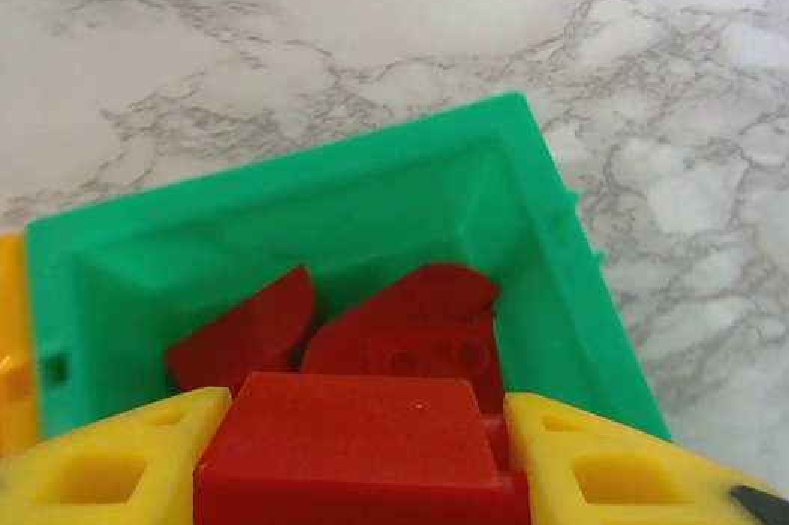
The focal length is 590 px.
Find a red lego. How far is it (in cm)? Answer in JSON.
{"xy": [318, 464], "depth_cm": 6.9}
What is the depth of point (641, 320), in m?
0.20
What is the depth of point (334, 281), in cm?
20.1
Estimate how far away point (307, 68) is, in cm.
23.5
